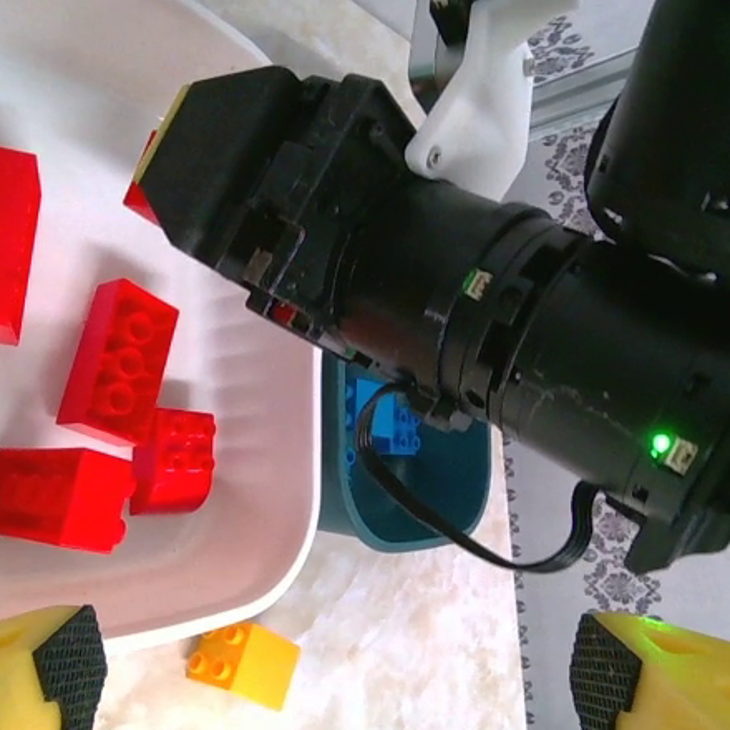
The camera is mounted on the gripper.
### Give me the depth of the white plastic tub. Round it.
That's 28 cm.

### how long the yellow brick at <241, 659> is? Round it.
Roughly 5 cm at its longest.

### How far is the yellow brick at <241, 659> from me, looking through this camera? Round it.
I'd say 30 cm.

